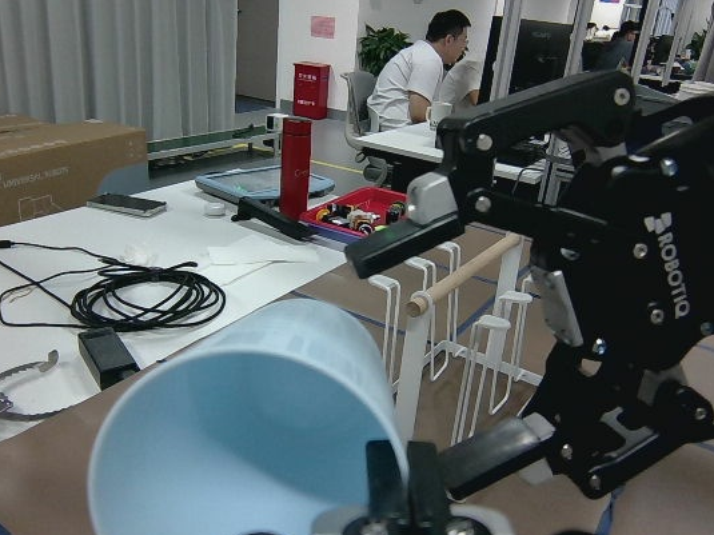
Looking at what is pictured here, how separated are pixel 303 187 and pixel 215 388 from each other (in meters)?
1.19

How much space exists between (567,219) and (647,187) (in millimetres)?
29

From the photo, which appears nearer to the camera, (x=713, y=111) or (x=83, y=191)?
(x=713, y=111)

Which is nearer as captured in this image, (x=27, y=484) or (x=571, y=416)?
(x=571, y=416)

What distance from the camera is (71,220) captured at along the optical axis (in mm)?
1276

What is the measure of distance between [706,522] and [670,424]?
412mm

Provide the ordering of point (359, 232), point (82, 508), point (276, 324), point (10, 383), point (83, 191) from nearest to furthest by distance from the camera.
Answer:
point (276, 324), point (82, 508), point (10, 383), point (359, 232), point (83, 191)

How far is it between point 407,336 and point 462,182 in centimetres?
33.0

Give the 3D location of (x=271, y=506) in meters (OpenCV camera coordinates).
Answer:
(-0.027, 0.074, 0.194)

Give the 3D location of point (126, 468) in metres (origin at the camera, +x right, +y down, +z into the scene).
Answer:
(-0.060, 0.052, 0.162)

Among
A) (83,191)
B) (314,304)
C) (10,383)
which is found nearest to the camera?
(314,304)

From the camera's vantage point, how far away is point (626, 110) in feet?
0.65

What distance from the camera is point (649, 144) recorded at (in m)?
0.21

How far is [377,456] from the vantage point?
0.15m

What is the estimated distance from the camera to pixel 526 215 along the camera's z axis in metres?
0.20

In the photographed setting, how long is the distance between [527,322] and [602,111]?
698 mm

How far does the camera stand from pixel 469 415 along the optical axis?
25.82 inches

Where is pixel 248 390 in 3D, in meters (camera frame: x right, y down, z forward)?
(-0.038, 0.043, 0.219)

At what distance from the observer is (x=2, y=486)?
1.670 ft

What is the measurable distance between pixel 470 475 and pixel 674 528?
42.4 cm

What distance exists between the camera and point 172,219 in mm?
1329

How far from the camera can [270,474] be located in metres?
0.20

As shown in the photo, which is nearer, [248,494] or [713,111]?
[248,494]
